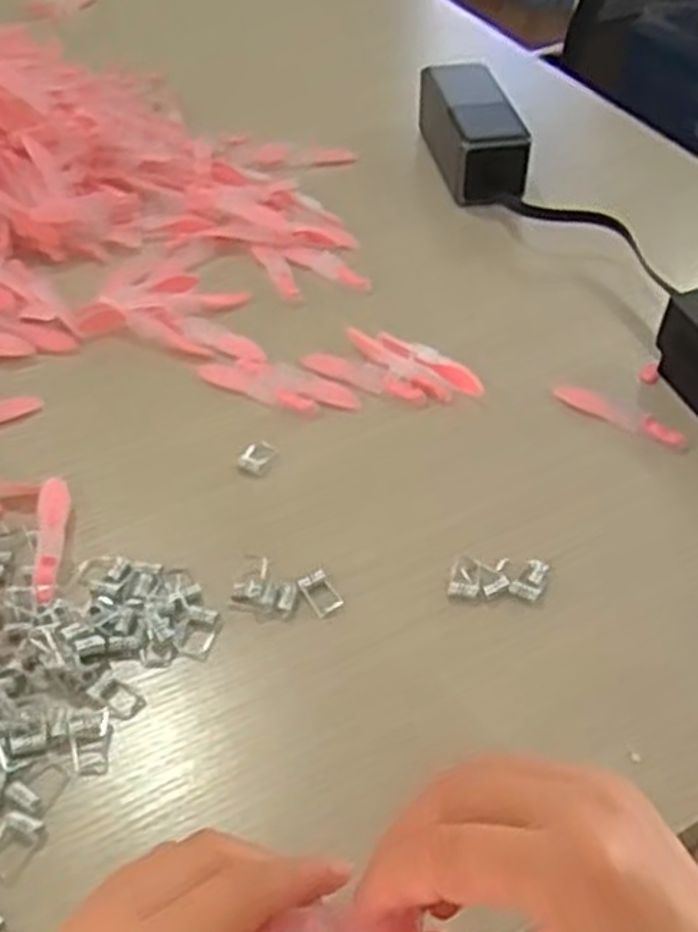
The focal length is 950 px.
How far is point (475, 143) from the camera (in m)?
0.68
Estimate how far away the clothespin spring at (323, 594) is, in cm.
44.9
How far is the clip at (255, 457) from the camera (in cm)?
50.9
